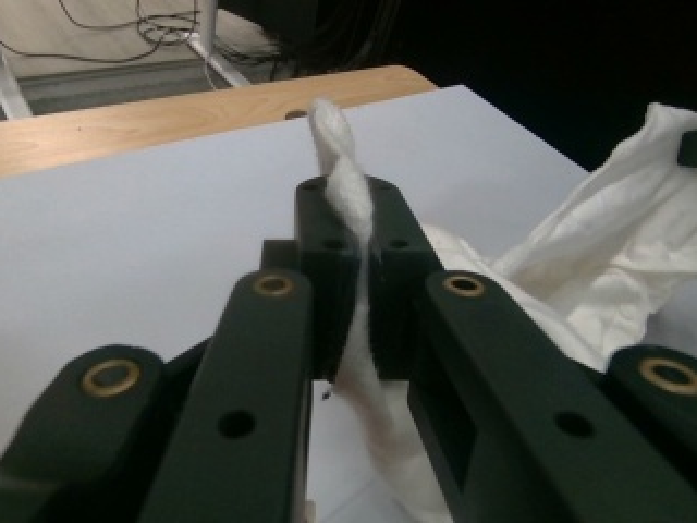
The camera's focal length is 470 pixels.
### What's the z-distance of the point at (x=120, y=79) from the camera (meters)? Reply in plain English.
From the viewpoint of this photo, the point at (x=120, y=79) is 1.550 meters away.

### Along the viewing direction, how far away is the point at (x=569, y=212) (meters)? Reply in plain English.
Relative to the camera, the point at (x=569, y=212) sits at a depth of 0.313 meters.

### The point at (x=306, y=354) vs the point at (x=399, y=282), which is nearer the lens? Reply in plain English.
Depth-wise, of the point at (x=306, y=354) and the point at (x=399, y=282), the nearer is the point at (x=306, y=354).

### What's the camera's distance to the point at (x=645, y=369) (meters)? Reply in plain English.
The range from the camera to the point at (x=645, y=369) is 0.068 meters.

### Depth estimate for the point at (x=523, y=358), please. (in meters) Reply in plain English.
The camera sees the point at (x=523, y=358) at a depth of 0.065 meters.

